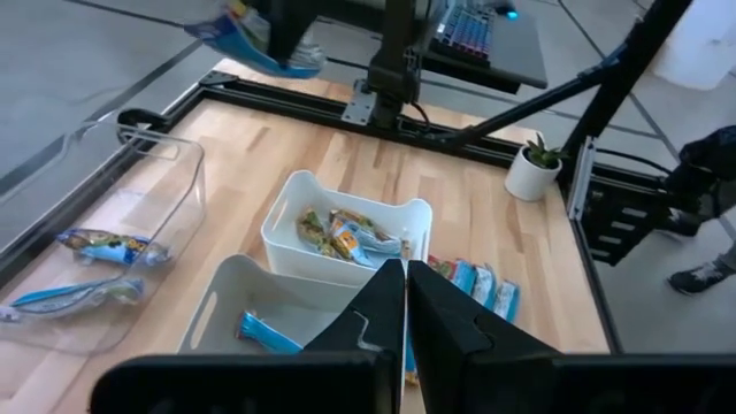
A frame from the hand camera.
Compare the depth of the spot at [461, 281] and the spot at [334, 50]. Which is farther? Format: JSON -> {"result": "spot at [334, 50]"}
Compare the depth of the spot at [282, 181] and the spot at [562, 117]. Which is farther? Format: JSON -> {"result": "spot at [562, 117]"}
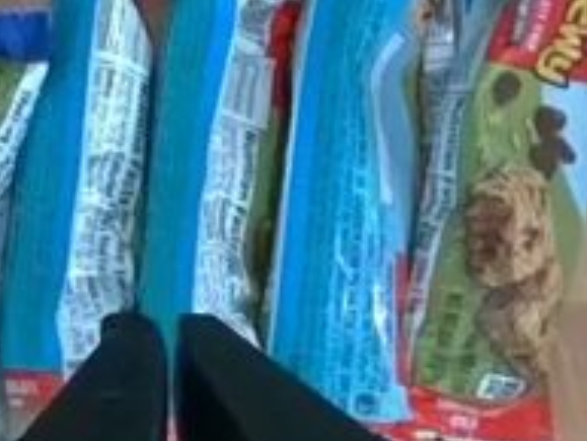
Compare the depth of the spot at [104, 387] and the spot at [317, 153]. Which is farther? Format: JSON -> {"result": "spot at [317, 153]"}
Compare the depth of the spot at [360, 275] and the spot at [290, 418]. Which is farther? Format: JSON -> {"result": "spot at [360, 275]"}
